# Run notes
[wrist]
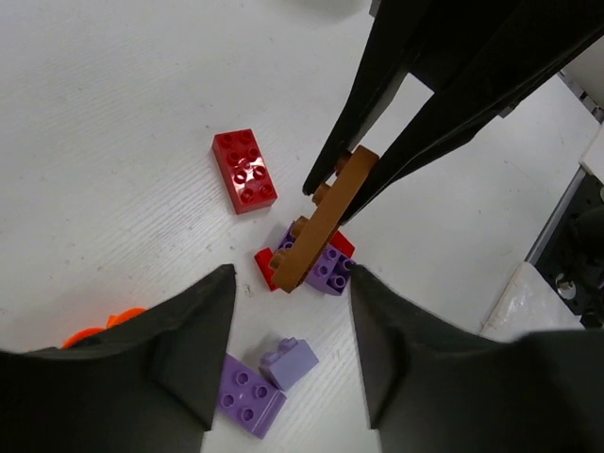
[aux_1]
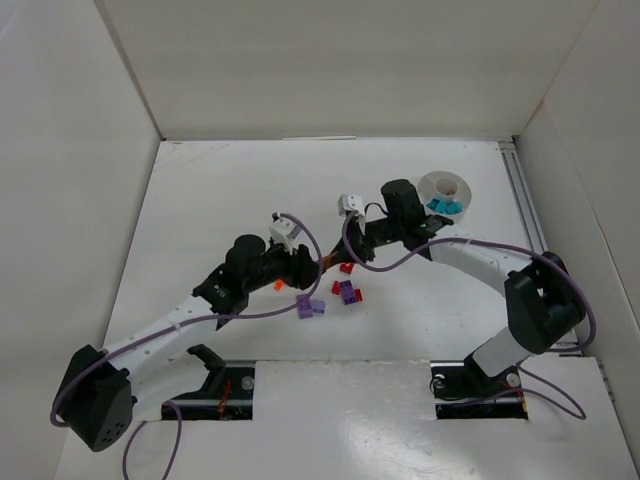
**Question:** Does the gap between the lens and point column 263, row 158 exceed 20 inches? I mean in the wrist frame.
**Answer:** no

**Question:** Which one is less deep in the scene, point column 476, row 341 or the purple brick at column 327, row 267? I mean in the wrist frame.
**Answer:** point column 476, row 341

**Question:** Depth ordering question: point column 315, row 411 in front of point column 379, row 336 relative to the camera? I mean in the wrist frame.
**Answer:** no

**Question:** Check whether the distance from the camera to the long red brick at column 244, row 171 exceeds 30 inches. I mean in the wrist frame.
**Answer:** no

